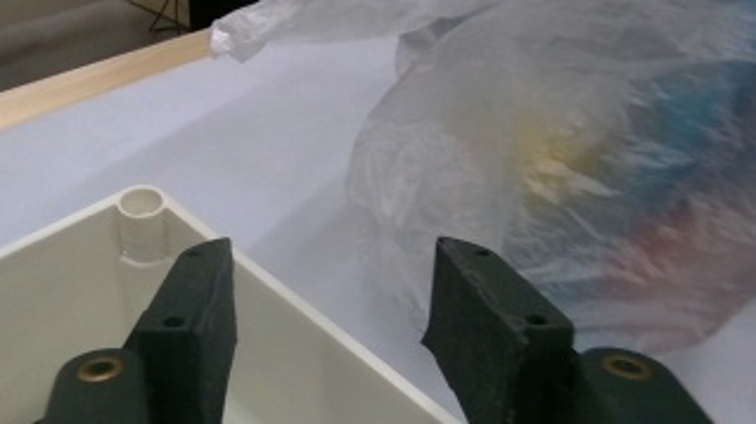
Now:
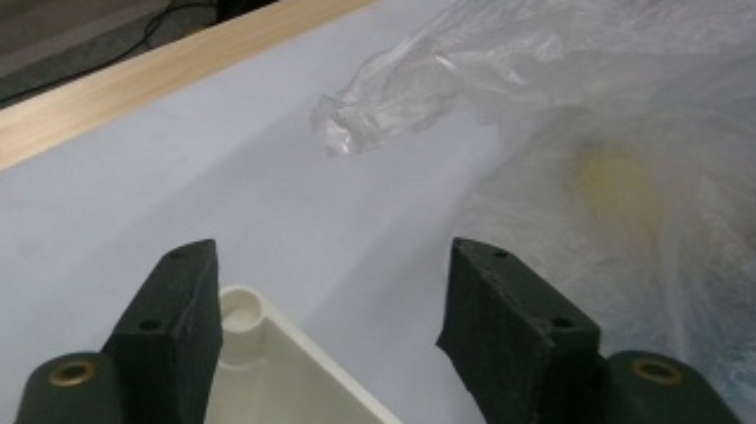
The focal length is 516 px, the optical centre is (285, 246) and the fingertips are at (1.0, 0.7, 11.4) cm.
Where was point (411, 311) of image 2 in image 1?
[334, 254]
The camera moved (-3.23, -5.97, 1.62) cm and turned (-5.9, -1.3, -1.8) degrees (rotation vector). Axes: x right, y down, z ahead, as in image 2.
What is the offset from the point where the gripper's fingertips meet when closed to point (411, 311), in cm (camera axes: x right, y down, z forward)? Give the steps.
Same point in image 1: (334, 254)
Lens distortion: small
With the camera's turn undone = (334, 254) rotated by (5.9, 1.3, 1.8) degrees = (347, 202)
Shift in y = 202 - 311 = -109 px
Pixels from centre = 202 - 246 = -44 px
Depth = (focal length · move down - pixels from centre · move ahead) / shift = (516 · (-5.97) - (-44) · 1.62) / (-109) = (-3080.52 - (-71.28)) / (-109) = -3009.24 / (-109) = 27.6 cm
Right of the camera = (x - centre x) · depth / focal length = (411 - 285) · 27.6 / 516 = 6.7 cm
Down from the camera = (y - centre y) · depth / focal length = (311 - 246) · 27.6 / 516 = 3.5 cm
From the fingertips = (right, down, depth) - fingertips = (6.7, 3.5, 27.6) - (1.0, 0.7, 11.4) = (5.7, 2.8, 16.2) cm
Between the fingers? no
